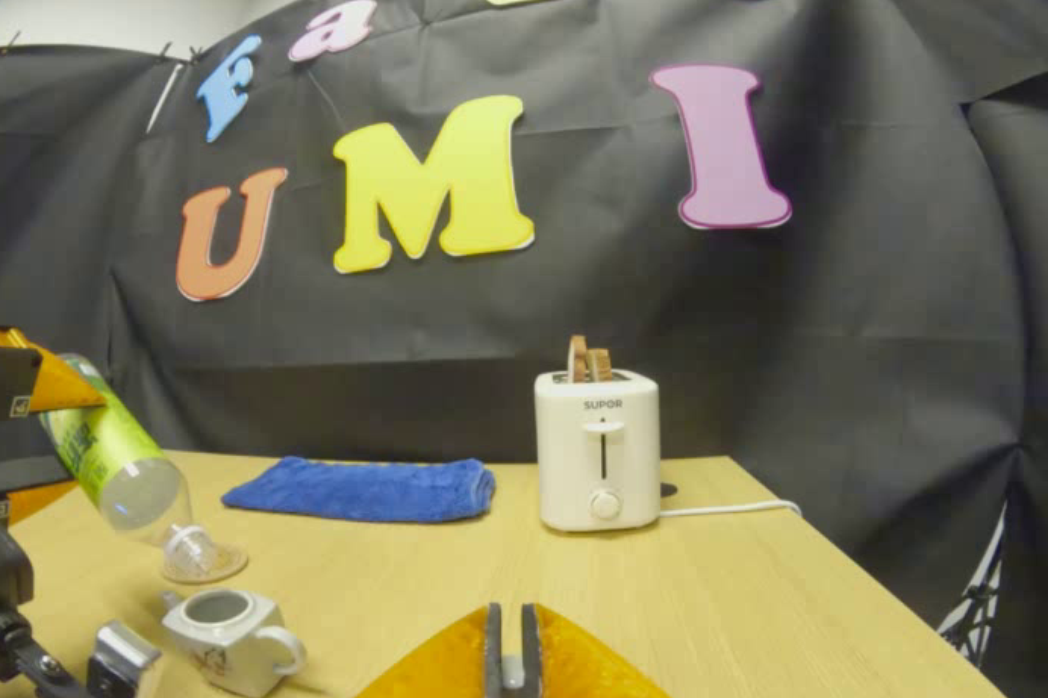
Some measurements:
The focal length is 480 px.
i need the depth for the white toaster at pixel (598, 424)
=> 0.447 m
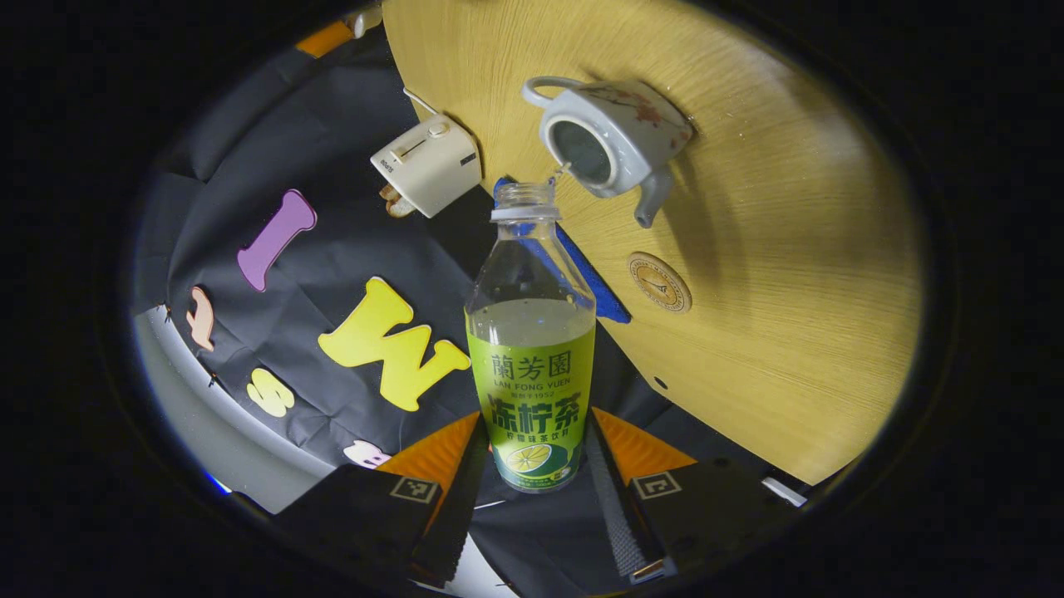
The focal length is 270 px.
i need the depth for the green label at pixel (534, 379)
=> 0.095 m
